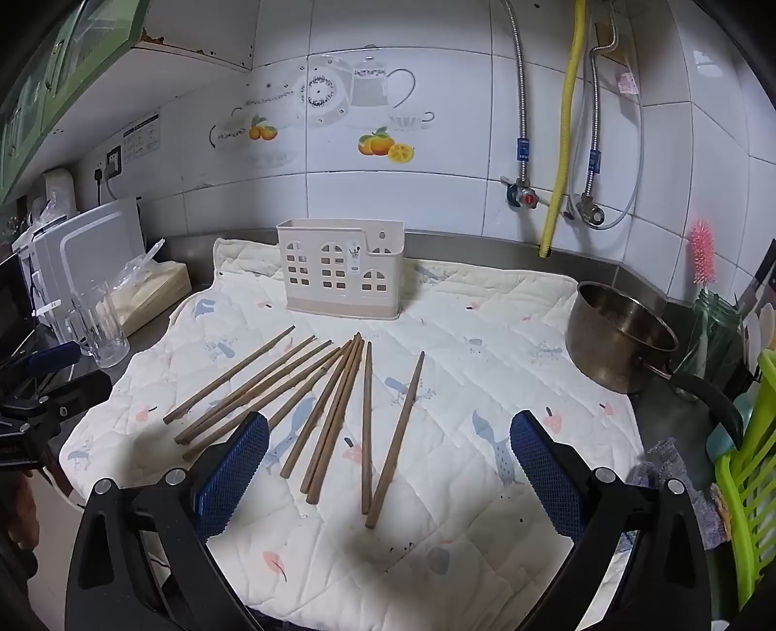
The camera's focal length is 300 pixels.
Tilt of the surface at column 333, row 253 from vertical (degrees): 3 degrees
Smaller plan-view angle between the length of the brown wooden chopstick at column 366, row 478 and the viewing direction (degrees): 3 degrees
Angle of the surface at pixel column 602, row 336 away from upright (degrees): 8 degrees
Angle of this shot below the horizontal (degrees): 29 degrees
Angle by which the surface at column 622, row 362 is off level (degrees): 82 degrees
